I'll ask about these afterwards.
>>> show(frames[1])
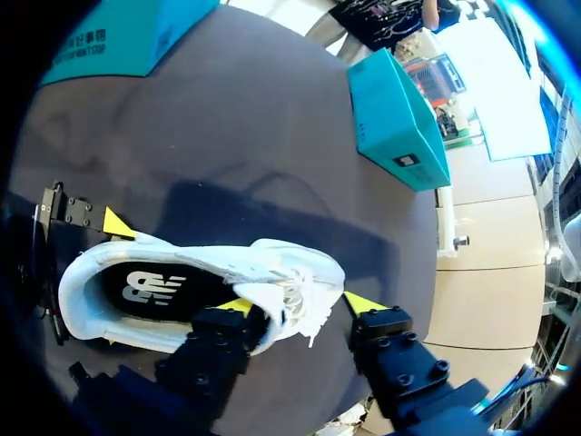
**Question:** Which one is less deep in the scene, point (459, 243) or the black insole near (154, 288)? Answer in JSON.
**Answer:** {"value": "black insole near (154, 288)"}

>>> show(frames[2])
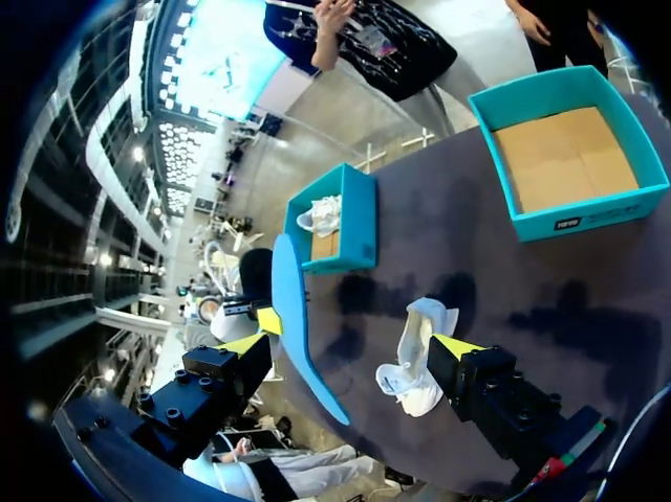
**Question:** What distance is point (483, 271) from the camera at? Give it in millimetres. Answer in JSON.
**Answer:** {"value_mm": 412}

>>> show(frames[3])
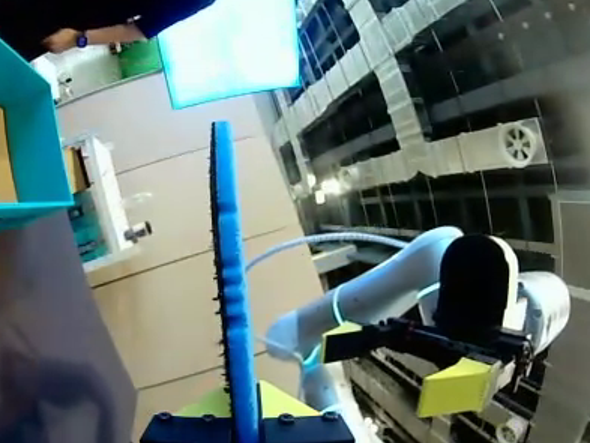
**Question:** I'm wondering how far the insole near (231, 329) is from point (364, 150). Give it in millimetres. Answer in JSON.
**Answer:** {"value_mm": 6105}

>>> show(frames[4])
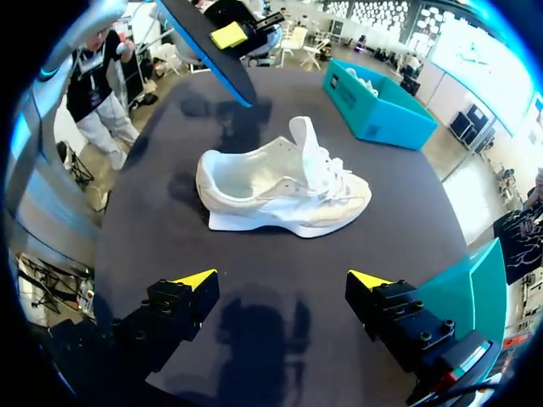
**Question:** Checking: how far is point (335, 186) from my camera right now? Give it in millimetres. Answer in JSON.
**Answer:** {"value_mm": 249}

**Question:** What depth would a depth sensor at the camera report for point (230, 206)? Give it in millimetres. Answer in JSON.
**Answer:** {"value_mm": 216}

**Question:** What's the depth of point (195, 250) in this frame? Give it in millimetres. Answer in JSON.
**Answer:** {"value_mm": 258}

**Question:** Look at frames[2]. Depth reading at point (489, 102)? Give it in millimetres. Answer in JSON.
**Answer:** {"value_mm": 322}

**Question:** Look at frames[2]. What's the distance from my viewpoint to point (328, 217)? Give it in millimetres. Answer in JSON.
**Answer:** {"value_mm": 727}

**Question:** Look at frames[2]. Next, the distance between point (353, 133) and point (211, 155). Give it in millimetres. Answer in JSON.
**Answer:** {"value_mm": 5783}

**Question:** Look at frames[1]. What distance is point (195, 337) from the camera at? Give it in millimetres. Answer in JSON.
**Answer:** {"value_mm": 63}

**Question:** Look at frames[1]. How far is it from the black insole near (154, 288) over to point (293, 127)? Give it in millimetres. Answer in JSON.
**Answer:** {"value_mm": 281}

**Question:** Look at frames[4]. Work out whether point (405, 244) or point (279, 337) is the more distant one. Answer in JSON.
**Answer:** {"value": "point (405, 244)"}

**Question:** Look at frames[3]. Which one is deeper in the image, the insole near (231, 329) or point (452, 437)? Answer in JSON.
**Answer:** {"value": "point (452, 437)"}

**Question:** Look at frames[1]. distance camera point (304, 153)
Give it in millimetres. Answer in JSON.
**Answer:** {"value_mm": 284}

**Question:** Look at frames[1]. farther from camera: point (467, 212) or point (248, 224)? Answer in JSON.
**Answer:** {"value": "point (467, 212)"}

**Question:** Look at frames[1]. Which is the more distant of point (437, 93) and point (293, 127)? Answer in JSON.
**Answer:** {"value": "point (437, 93)"}

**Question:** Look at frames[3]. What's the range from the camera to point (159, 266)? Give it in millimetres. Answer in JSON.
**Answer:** {"value_mm": 2070}

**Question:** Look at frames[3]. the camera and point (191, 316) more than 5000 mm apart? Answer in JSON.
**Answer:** {"value": false}

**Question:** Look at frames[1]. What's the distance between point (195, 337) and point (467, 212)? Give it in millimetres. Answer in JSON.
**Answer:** {"value_mm": 2418}

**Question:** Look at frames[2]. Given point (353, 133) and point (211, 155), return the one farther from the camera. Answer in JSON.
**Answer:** {"value": "point (211, 155)"}

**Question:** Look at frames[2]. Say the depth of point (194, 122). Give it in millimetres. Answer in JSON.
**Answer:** {"value_mm": 4578}

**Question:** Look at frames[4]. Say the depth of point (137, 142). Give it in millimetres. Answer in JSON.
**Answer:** {"value_mm": 359}

